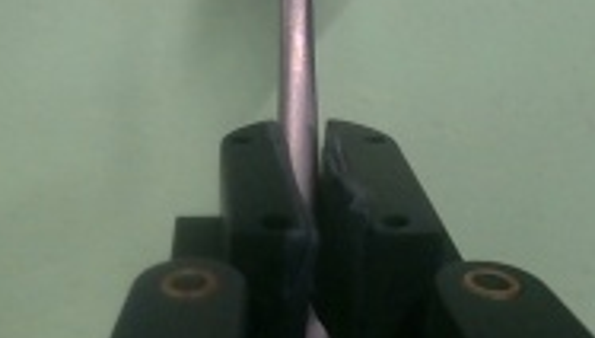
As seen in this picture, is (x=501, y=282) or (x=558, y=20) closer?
(x=501, y=282)

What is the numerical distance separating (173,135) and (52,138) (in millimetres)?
23

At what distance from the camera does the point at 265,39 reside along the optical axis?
148 mm

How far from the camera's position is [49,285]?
12.6cm

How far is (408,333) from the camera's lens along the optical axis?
8.3cm

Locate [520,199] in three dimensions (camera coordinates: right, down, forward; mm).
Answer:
(48, 7, 154)

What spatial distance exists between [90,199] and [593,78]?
11.5 cm

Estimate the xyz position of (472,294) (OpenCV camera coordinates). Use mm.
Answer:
(19, 14, 77)

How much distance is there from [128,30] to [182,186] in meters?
0.033

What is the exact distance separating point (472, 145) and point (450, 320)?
3.36 inches

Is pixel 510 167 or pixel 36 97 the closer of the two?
pixel 36 97

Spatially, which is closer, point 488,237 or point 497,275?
point 497,275

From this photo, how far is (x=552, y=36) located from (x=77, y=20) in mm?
104

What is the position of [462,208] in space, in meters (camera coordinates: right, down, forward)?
(0.035, 0.009, 0.150)

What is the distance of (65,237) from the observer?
12.9 centimetres

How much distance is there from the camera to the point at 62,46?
137 millimetres

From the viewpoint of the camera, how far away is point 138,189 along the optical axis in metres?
0.134

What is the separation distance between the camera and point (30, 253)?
0.416ft

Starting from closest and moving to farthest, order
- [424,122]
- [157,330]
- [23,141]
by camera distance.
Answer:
[157,330] → [23,141] → [424,122]

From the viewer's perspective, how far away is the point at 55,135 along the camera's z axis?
0.133 metres

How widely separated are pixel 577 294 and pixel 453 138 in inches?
1.72

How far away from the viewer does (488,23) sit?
0.161 meters

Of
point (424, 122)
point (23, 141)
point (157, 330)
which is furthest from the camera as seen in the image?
point (424, 122)
